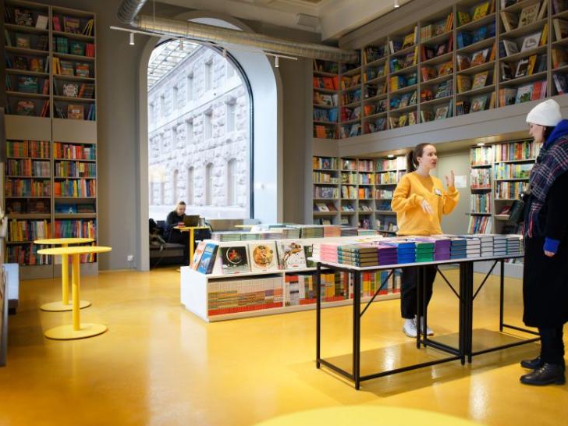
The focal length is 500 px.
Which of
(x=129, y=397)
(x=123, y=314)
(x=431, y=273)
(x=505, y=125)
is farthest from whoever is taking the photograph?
(x=505, y=125)

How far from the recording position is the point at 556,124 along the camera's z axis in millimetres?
3277

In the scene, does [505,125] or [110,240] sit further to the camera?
[110,240]

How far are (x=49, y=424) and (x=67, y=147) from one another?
6094 millimetres

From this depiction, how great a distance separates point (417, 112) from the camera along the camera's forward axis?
8.67 meters

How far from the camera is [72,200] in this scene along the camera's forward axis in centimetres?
829

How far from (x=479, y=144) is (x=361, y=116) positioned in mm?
2614

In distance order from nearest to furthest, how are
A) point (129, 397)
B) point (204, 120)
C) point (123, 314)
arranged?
point (129, 397) < point (123, 314) < point (204, 120)

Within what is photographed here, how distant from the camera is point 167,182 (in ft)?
64.4

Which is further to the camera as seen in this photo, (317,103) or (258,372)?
(317,103)

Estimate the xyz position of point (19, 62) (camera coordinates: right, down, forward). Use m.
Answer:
(-4.06, -2.33, 7.90)

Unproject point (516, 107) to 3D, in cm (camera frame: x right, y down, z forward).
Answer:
(311, -142, 667)

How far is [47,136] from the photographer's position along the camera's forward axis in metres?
7.91

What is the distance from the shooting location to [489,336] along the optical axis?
4.42 meters

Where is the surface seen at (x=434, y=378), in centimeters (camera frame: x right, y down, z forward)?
(102, 112, 341)

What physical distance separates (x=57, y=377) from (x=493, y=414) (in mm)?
2819

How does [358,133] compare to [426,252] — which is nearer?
[426,252]

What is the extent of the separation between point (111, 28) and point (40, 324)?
5456mm

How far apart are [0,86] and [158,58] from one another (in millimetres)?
16327

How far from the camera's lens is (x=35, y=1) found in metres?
8.07

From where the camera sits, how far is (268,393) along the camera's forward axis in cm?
317

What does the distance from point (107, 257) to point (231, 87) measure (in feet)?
20.2

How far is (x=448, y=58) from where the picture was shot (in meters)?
8.22
